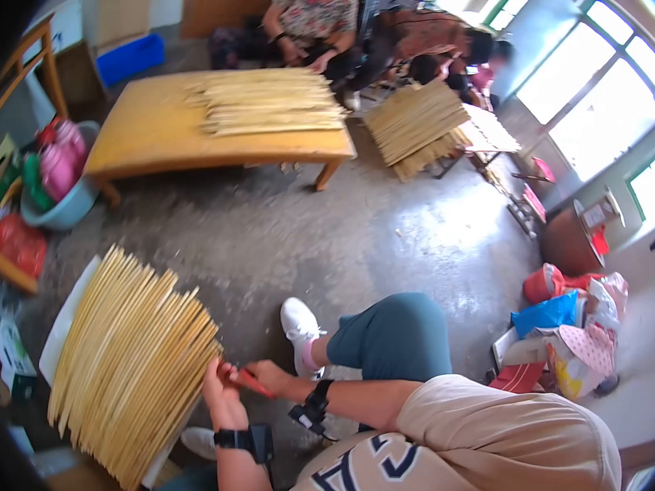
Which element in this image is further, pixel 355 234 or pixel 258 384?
pixel 355 234

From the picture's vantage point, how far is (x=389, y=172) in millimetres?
1194

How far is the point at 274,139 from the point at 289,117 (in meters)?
0.119

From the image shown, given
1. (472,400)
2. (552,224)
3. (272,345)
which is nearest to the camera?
(472,400)

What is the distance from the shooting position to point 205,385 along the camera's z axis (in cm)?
37.5

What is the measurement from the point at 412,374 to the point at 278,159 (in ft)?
2.250

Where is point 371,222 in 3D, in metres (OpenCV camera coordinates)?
(0.179, -0.095, 1.013)

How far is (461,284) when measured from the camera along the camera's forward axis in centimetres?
102.4

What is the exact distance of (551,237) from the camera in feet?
4.660

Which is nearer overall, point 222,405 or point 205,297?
point 222,405

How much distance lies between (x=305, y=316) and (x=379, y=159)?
862mm

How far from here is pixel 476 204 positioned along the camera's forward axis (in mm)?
1365

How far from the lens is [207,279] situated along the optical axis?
0.733 meters

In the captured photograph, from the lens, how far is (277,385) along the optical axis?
0.396 metres

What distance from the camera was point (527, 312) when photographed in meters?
0.930

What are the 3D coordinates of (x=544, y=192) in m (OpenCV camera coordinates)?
(2.114, -0.517, 1.739)

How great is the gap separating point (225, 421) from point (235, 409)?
0.100 feet

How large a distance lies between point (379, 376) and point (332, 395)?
0.277 feet

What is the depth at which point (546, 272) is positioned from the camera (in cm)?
101.9

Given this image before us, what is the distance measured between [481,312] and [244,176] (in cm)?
121.0

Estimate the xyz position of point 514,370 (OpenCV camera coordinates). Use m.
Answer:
(0.730, 0.504, 0.699)

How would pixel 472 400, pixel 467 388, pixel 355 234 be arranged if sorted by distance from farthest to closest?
1. pixel 355 234
2. pixel 467 388
3. pixel 472 400
